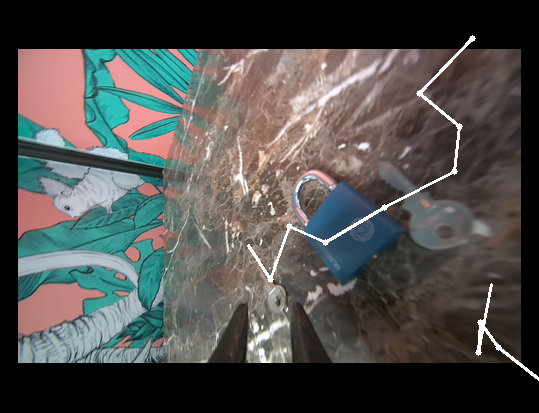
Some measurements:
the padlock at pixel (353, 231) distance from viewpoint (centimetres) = 8.3
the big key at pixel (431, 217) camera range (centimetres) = 7.1
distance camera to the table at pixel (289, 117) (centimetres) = 14.1
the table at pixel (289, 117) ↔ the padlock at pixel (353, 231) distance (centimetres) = 10.1
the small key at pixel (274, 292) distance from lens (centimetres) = 14.1
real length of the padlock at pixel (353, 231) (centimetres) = 5.9
